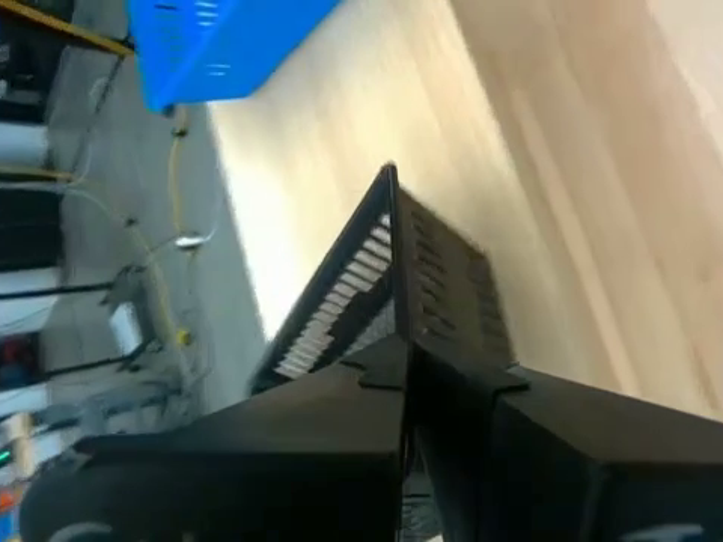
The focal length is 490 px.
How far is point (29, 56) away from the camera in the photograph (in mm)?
3288

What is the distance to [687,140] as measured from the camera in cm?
26.8

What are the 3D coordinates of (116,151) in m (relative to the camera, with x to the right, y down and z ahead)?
(-1.525, -0.746, 3.050)

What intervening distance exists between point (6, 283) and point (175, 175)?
2.05 metres

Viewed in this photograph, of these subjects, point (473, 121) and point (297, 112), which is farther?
point (297, 112)

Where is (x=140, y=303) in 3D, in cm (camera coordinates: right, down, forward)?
(-131.0, 19.3, 290.4)

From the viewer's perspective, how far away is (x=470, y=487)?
0.07 m

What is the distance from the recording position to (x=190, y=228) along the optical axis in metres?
2.32

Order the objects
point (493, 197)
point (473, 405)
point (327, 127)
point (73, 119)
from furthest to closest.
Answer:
point (73, 119), point (327, 127), point (493, 197), point (473, 405)

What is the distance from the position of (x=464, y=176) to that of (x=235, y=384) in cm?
207.1

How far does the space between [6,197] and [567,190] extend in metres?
4.20

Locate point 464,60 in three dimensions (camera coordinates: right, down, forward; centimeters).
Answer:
(4.0, -8.2, 19.1)

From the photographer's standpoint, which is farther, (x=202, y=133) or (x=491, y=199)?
(x=202, y=133)

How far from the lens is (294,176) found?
288 mm

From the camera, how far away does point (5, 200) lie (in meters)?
3.50

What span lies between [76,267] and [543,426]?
4565mm

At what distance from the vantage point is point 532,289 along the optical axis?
0.18m

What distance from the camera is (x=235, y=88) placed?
295 mm

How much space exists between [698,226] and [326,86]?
0.22 m

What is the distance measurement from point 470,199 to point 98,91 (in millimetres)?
3499

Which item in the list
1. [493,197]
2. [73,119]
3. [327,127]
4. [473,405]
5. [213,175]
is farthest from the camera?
[73,119]

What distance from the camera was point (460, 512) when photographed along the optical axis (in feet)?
0.24

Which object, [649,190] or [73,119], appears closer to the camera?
[649,190]
